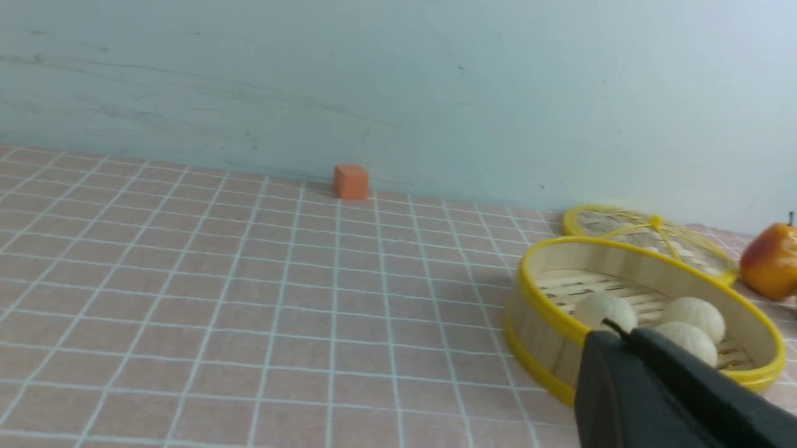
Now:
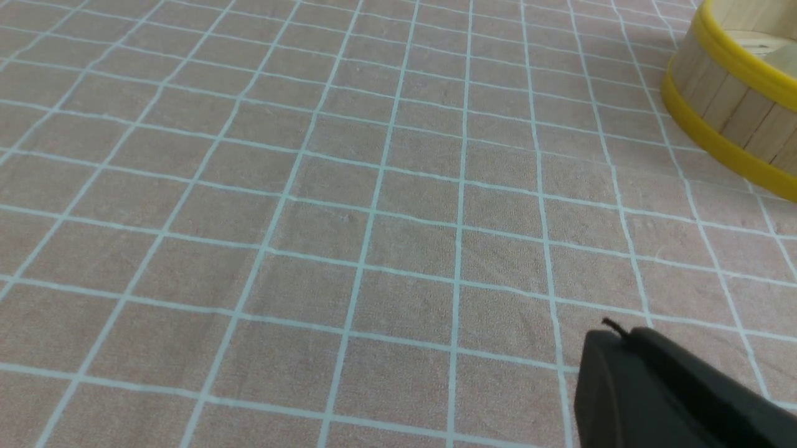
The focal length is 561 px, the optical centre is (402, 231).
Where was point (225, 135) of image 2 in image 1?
[84, 437]
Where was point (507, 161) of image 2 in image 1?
[370, 425]
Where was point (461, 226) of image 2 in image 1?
out of view
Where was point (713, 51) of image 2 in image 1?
[533, 306]
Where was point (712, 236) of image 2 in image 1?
out of view
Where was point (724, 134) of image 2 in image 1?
[556, 375]
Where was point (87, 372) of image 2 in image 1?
out of view
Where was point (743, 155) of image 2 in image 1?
[573, 395]
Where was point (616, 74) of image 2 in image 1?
[465, 317]
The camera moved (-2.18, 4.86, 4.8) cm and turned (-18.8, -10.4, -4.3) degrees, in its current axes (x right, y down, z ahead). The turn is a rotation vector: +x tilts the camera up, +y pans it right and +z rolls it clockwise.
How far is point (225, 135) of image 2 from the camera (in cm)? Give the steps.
Match in image 1: (84, 437)
Lens distortion: small
Corrected for the turn = (84, 437) rotated by (18.8, 10.4, 4.3) degrees = (214, 219)
Disparity in y = 219 - 135 = 84 px
Pixels from centre = 219 - 231 = -12 px
Depth = (focal length * move down - pixels from centre * move ahead) / disparity = (561 * 4.86 - (-12) * 4.8) / 84 = (2726.46 - (-57.6)) / 84 = 2784.06 / 84 = 33.1 cm
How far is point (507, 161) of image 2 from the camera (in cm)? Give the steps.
Match in image 1: (370, 425)
Lens distortion: small
Corrected for the turn = (370, 425) rotated by (18.8, 10.4, 4.3) degrees = (465, 235)
Disparity in y = 235 - 161 = 74 px
Pixels from centre = 235 - 231 = 4 px
Depth = (focal length * move down - pixels from centre * move ahead) / disparity = (561 * 4.86 - 4 * 4.8) / 74 = (2726.46 - 19.2) / 74 = 2707.26 / 74 = 36.6 cm
